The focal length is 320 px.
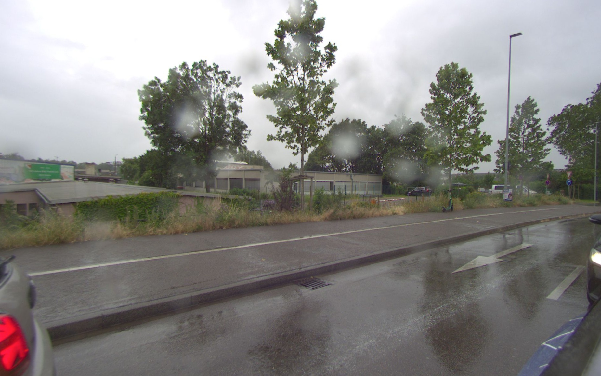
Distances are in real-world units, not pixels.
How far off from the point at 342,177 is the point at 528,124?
108ft

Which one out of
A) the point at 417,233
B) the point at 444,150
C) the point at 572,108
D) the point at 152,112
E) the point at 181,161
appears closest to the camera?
the point at 417,233

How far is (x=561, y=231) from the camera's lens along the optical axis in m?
11.8

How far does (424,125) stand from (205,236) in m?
64.5

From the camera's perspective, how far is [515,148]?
28.5m

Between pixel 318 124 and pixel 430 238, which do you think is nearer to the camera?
pixel 430 238

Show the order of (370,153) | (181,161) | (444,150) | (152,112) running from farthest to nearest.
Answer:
(370,153), (181,161), (152,112), (444,150)

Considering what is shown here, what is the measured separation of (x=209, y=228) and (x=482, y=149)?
17.1 metres

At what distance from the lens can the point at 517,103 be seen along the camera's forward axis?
2773cm

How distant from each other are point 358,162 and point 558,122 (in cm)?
3567

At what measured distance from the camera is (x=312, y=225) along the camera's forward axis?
10179 millimetres

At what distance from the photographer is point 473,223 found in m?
12.4

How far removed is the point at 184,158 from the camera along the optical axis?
30.8 m

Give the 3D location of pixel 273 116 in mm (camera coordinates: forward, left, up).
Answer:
(13171, 1124, 2813)

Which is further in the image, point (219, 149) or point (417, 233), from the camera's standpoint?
point (219, 149)

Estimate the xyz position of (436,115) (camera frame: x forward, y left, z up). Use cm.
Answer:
(2065, -861, 445)

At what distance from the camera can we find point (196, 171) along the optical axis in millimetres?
34928

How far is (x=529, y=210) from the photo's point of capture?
772 inches

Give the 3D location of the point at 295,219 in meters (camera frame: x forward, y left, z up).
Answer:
(10.84, 0.16, -1.03)

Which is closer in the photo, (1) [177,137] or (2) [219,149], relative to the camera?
(1) [177,137]

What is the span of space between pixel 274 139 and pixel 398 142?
56933mm

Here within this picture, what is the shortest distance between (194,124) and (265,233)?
29.3 meters

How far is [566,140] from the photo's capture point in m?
48.4
